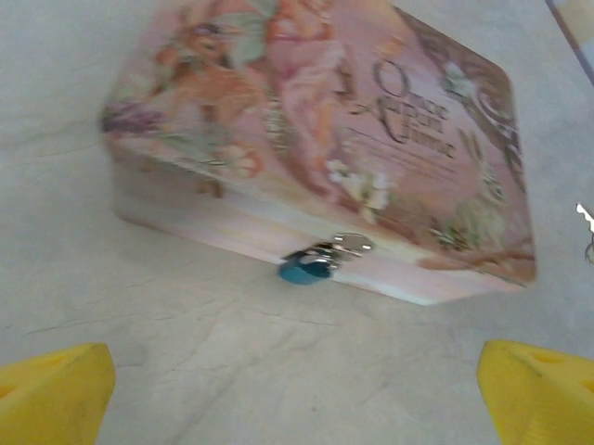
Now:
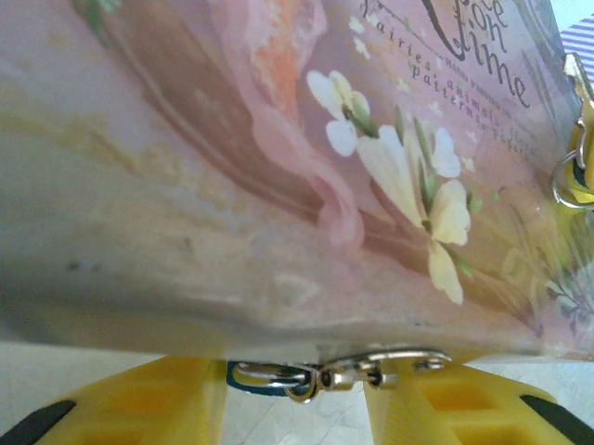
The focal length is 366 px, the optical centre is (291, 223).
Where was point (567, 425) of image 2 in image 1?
on the gripper
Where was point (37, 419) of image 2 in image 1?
on the gripper
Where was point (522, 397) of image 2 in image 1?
on the gripper
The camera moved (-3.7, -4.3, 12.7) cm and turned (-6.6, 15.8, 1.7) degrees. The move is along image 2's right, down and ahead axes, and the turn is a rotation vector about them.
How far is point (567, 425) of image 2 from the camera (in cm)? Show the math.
Match in image 1: it moves with the camera, so can't triangulate
Estimated depth ≈ 5.6 cm
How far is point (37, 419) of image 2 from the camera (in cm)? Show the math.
Match in image 1: it moves with the camera, so can't triangulate
Estimated depth ≈ 5.9 cm
